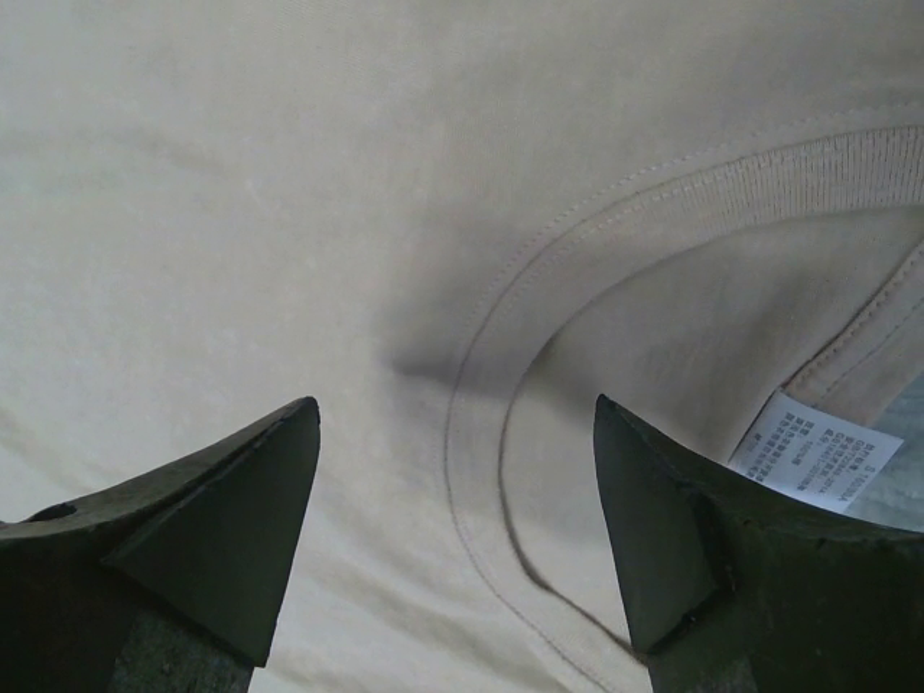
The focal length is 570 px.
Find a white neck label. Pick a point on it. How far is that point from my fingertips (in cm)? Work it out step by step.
Where the fingertips would meet: pixel (453, 414), depth ≈ 14.9 cm
White neck label: pixel (800, 451), depth ≈ 15.2 cm
Forward = object depth - fingertip depth = 15.2 - 14.9 = 0.3 cm
Right of the fingertips ≈ 9.4 cm
Down from the fingertips ≈ 1.1 cm
Straight-line distance = √(forward² + right² + down²) = √(0.3² + 9.4² + 1.1²) = 9.5 cm
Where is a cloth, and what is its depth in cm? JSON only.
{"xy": [448, 220], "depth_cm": 15.0}
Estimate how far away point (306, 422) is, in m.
0.139
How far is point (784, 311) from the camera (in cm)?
13.8
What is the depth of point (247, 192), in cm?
16.2
